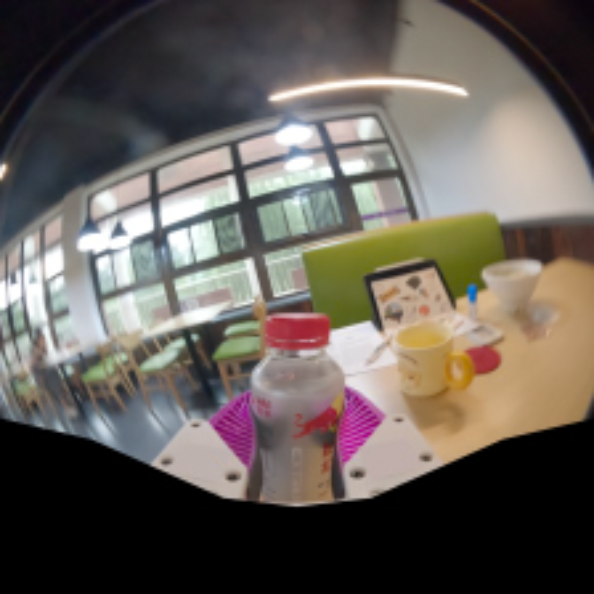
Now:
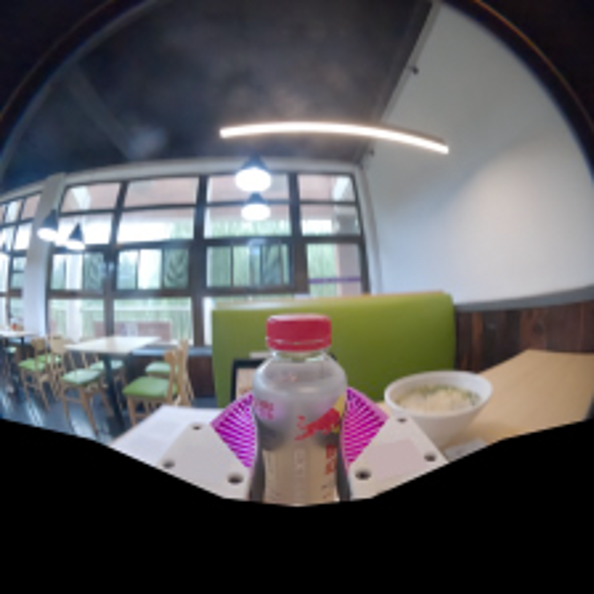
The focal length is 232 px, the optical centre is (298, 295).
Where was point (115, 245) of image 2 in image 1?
[161, 229]
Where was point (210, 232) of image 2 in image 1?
[254, 191]
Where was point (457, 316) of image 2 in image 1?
[503, 235]
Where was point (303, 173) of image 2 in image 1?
[329, 121]
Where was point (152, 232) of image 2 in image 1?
[196, 206]
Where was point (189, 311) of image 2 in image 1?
[251, 270]
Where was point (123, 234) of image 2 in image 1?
[166, 217]
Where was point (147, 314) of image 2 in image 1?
[210, 284]
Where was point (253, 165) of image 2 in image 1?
[288, 121]
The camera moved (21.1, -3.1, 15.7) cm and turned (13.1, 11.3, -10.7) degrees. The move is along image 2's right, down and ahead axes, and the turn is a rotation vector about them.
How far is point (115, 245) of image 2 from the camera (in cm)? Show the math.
Match in image 1: (161, 229)
Lens distortion: too large to triangulate
Depth by eye: about 233.0 cm
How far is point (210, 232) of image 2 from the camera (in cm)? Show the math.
Match in image 1: (254, 191)
Lens distortion: too large to triangulate
Depth by eye: about 280.5 cm
